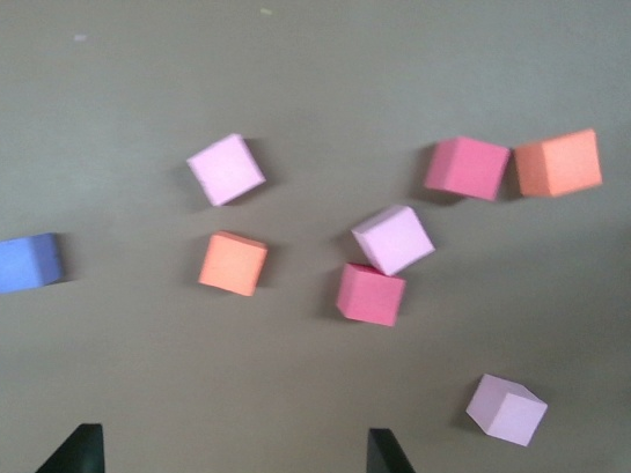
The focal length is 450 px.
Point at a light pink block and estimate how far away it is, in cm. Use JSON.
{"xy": [393, 237], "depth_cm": 52.2}
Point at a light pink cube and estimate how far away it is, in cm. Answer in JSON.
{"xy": [504, 407], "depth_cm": 57.0}
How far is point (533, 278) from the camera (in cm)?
59.7
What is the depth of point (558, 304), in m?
0.605
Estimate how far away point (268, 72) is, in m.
0.536
